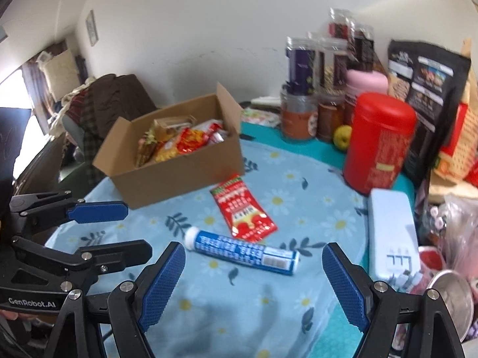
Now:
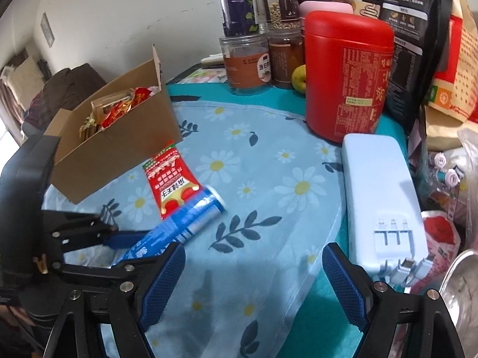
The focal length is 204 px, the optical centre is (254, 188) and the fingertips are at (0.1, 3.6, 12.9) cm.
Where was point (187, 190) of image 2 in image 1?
[256, 216]
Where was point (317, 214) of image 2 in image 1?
[350, 243]
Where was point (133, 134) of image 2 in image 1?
[209, 163]
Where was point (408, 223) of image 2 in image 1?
[409, 252]
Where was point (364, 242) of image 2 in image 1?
[380, 262]
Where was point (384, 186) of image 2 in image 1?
[395, 227]
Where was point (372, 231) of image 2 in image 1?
[385, 255]
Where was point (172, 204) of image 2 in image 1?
[243, 225]
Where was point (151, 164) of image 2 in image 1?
[221, 191]
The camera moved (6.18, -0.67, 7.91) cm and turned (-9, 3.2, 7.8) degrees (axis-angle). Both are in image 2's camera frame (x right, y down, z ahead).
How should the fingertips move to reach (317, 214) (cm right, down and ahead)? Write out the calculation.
Match in image 1: (350, 243)
Lens distortion: too large to triangulate
Depth: about 17.4 cm
Right of the camera: about 5.6 cm
Down from the camera: about 2.3 cm
From the fingertips = (right, down, depth) - fingertips = (5.6, 2.3, 17.4) - (0.1, 3.6, 12.9) = (5.5, -1.3, 4.5) cm
Between the fingers? no
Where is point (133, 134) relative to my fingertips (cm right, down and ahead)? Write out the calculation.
Match in image 1: (209, 163)
Lens distortion: too large to triangulate
Depth: about 23.0 cm
Right of the camera: about -16.2 cm
Down from the camera: about -7.1 cm
From the fingertips = (right, down, depth) - fingertips = (-16.2, -7.1, 23.0) - (0.1, 3.6, 12.9) = (-16.3, -10.7, 10.1) cm
Between the fingers? no
